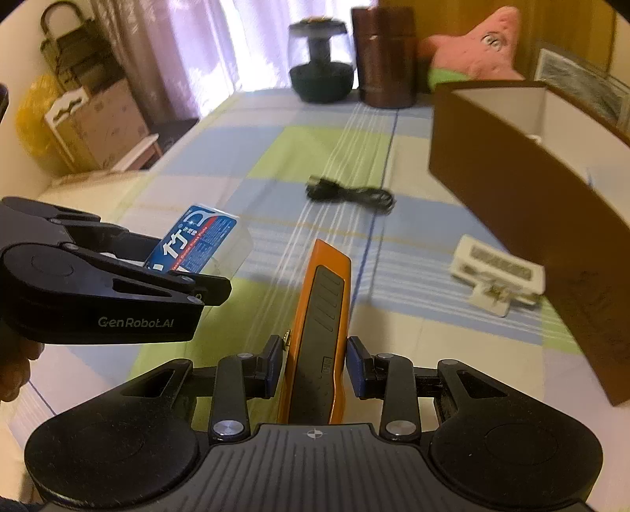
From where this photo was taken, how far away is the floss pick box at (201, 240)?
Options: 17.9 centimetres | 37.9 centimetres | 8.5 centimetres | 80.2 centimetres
17.9 centimetres
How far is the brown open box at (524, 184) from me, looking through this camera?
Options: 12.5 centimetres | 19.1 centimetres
19.1 centimetres
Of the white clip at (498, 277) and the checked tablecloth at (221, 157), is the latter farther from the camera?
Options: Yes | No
Yes
